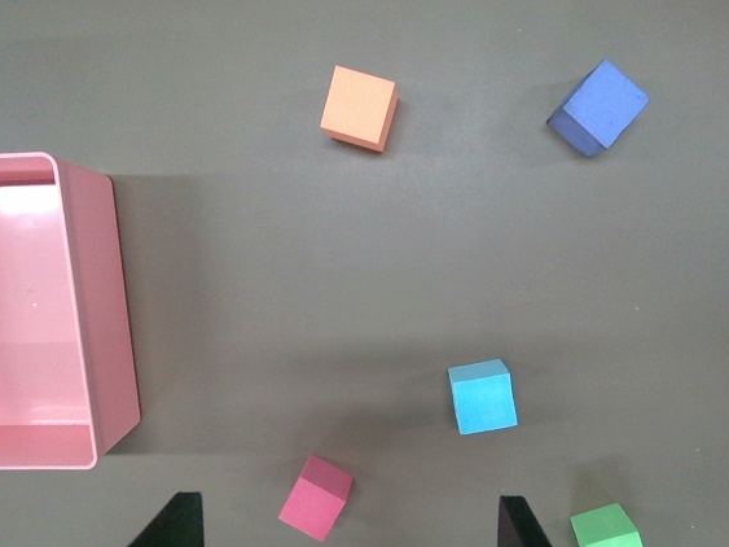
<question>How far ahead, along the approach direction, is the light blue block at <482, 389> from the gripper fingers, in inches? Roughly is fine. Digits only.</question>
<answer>14</answer>
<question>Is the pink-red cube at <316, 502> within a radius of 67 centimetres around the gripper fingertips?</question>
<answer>Yes.</answer>
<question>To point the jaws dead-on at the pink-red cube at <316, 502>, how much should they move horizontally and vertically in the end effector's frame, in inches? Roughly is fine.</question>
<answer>left 3, down 7</answer>
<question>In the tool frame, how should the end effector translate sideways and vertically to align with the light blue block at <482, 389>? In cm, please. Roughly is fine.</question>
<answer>right 11, down 5</answer>
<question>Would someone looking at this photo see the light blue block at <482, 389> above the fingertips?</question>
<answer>Yes.</answer>
